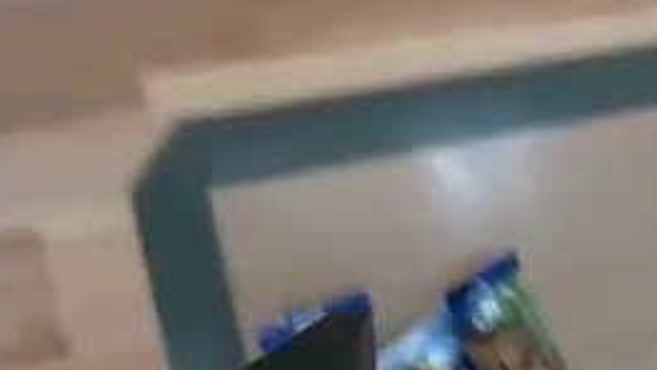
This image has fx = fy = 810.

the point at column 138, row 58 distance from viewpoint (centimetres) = 30.0
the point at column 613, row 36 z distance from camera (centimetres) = 33.7
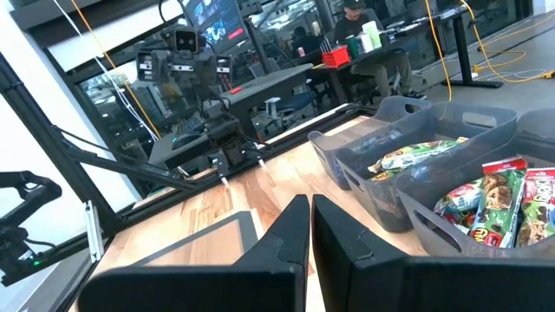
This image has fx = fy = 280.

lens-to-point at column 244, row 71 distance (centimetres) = 311.8
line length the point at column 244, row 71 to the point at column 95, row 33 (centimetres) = 175.8
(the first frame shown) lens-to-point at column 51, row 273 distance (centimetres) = 29.6
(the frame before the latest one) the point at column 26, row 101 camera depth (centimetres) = 29.4
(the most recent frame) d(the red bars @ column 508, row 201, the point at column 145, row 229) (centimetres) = 70.8
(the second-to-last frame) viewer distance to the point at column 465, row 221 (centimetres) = 32.4
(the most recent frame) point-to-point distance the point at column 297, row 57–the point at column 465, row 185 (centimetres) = 335.0
